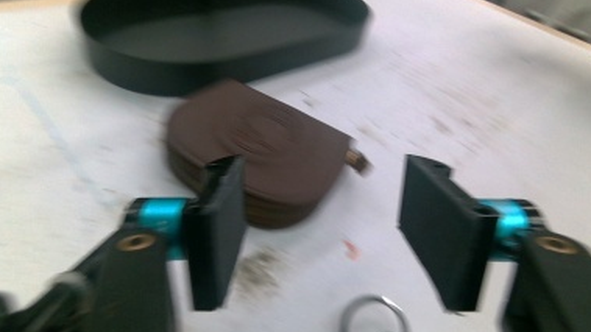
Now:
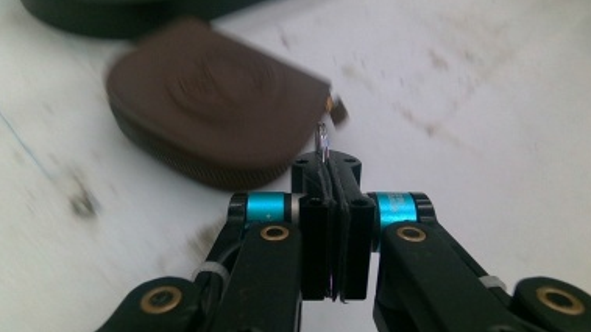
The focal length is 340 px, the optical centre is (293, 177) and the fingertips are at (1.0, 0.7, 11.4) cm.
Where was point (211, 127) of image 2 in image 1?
[253, 167]
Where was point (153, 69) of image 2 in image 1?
[204, 118]
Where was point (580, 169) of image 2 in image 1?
[576, 223]
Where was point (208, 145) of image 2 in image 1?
[252, 183]
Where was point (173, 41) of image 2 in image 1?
[220, 97]
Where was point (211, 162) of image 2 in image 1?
[254, 198]
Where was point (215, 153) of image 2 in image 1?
[259, 189]
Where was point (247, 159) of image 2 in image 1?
[285, 196]
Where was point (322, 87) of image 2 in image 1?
[346, 139]
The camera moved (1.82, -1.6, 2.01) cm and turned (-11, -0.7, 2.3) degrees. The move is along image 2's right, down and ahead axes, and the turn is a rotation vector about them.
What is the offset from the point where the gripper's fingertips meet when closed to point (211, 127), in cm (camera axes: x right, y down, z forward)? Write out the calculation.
Match in image 1: (253, 167)
Lens distortion: small
Corrected for the turn = (253, 167) rotated by (11, 0.7, -2.3) degrees = (255, 102)
Parallax in x = 255 - 211 = 44 px
Pixels from centre = 255 - 293 = -38 px
Depth = (focal length * move right - pixels from centre * move ahead) / parallax = (340 * 1.82 - (-38) * 2.01) / 44 = (618.8 - (-76.38)) / 44 = 695.18 / 44 = 15.8 cm
Right of the camera = (x - centre x) * depth / focal length = (211 - 293) * 15.8 / 340 = -3.8 cm
Down from the camera = (y - centre y) * depth / focal length = (127 - 177) * 15.8 / 340 = -2.3 cm
Offset = (right, down, depth) - fingertips = (-3.8, -2.3, 15.8) - (1.0, 0.7, 11.4) = (-4.8, -3.0, 4.4) cm
If I closed now, would that point be between the fingertips? no
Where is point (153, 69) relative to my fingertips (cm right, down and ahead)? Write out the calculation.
Match in image 1: (204, 118)
Lens distortion: small
Corrected for the turn = (204, 118) rotated by (11, 0.7, -2.3) degrees = (200, 52)
Parallax in x = 200 - 153 = 47 px
Pixels from centre = 200 - 293 = -93 px
Depth = (focal length * move right - pixels from centre * move ahead) / parallax = (340 * 1.82 - (-93) * 2.01) / 47 = (618.8 - (-186.93)) / 47 = 805.73 / 47 = 17.1 cm
Right of the camera = (x - centre x) * depth / focal length = (153 - 293) * 17.1 / 340 = -7.0 cm
Down from the camera = (y - centre y) * depth / focal length = (69 - 177) * 17.1 / 340 = -5.4 cm
Offset = (right, down, depth) - fingertips = (-7.0, -5.4, 17.1) - (1.0, 0.7, 11.4) = (-8.0, -6.1, 5.7) cm
If I closed now, would that point be between the fingertips? no
